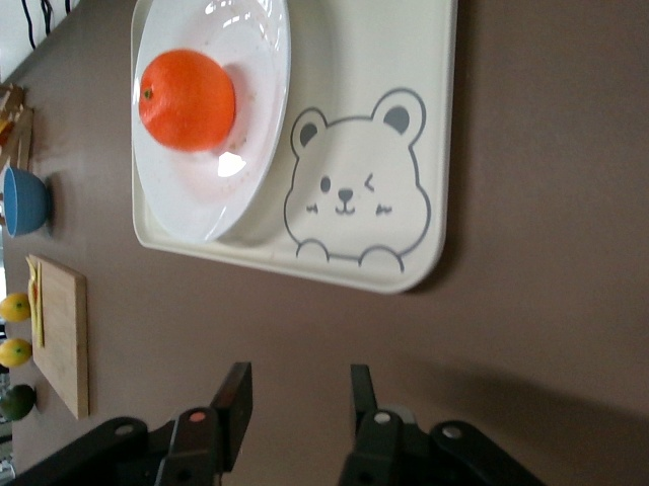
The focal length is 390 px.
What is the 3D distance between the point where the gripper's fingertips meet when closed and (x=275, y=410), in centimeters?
16.5

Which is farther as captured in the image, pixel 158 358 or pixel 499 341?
pixel 158 358

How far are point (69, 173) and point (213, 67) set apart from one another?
509 millimetres

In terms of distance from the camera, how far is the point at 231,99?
0.30 meters

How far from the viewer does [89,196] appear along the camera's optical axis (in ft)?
1.95

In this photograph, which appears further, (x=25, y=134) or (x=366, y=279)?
(x=25, y=134)

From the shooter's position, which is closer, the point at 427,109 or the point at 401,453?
the point at 401,453

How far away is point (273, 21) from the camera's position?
258mm

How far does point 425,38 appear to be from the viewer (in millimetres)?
207

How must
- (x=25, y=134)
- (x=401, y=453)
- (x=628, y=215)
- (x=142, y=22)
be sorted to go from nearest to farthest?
(x=401, y=453) → (x=628, y=215) → (x=142, y=22) → (x=25, y=134)

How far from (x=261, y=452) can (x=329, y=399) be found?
10.3 centimetres

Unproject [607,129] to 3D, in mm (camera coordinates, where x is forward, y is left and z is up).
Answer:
(156, -113, 46)

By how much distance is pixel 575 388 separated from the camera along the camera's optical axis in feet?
0.55

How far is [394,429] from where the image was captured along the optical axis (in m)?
0.11

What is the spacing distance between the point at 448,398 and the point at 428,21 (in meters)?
0.20

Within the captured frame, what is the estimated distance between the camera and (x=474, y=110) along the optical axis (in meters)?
0.19

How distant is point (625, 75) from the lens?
15.1 centimetres

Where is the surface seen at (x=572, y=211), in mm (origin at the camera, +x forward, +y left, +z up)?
(166, -104, 14)

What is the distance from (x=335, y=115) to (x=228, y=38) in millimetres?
134

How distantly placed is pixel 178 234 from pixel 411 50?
0.811ft

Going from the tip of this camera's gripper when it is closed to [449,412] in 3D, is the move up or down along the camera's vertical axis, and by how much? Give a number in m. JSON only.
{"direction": "down", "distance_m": 0.030}

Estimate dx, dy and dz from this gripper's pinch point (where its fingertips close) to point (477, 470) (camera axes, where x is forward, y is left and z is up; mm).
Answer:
(-70, -47, 5)

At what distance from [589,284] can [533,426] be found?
7.1 centimetres

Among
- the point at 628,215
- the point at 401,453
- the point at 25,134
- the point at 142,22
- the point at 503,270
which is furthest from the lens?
the point at 25,134

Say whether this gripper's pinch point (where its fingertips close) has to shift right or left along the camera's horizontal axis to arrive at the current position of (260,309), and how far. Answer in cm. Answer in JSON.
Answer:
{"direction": "left", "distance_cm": 4.3}

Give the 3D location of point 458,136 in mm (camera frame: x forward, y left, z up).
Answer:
(198, -67, 55)

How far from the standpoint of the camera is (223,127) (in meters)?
0.30
